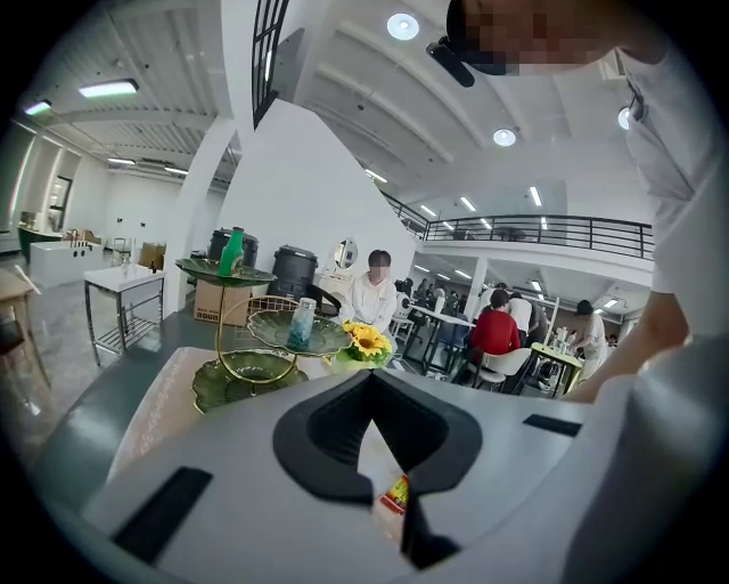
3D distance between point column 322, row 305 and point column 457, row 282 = 8.08 meters
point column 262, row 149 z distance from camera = 2.08 meters
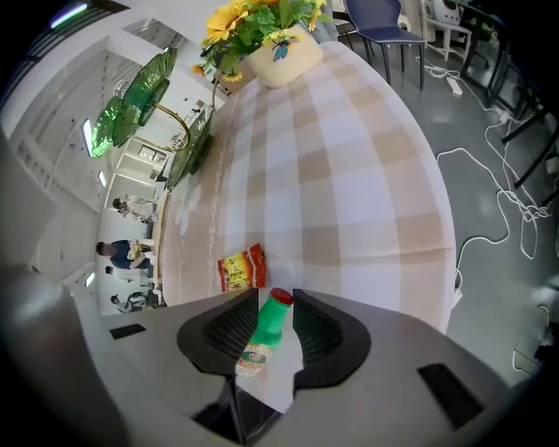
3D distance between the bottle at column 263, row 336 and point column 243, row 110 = 0.37 meters
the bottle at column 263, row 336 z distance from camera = 0.11 meters
